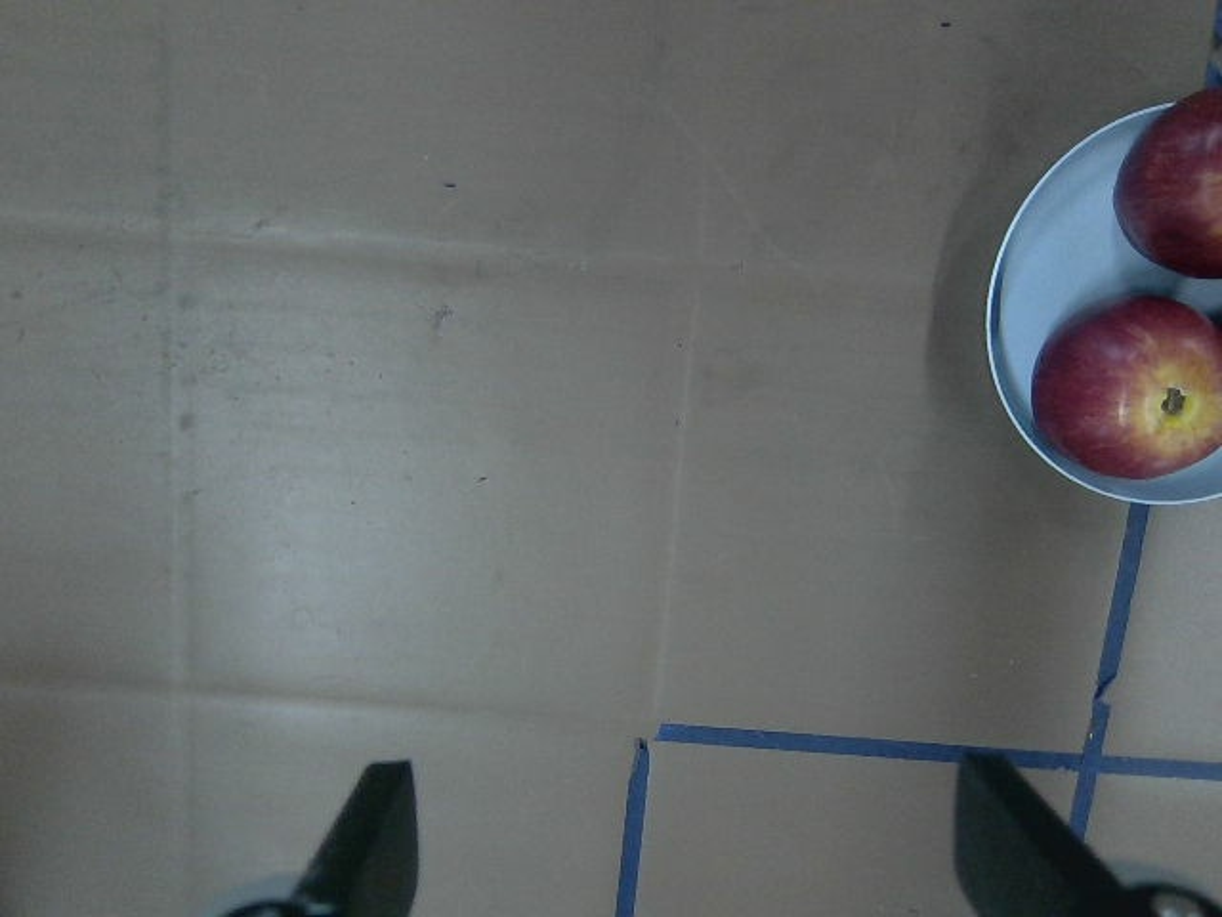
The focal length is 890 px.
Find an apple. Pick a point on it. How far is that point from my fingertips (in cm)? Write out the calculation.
Where the fingertips would meet: at (680, 780), depth ≈ 16.0 cm
Apple: at (1127, 383), depth ≈ 36.2 cm
Forward = object depth - fingertip depth = 36.2 - 16.0 = 20.2 cm
Right of the fingertips ≈ 19.8 cm
Down from the fingertips ≈ -9.0 cm
Straight-line distance = sqrt(forward^2 + right^2 + down^2) = sqrt(20.2^2 + 19.8^2 + (-9.0)^2) = 29.7 cm
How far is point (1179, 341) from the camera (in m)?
0.360
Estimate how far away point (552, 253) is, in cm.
42.1
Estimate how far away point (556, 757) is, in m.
0.468
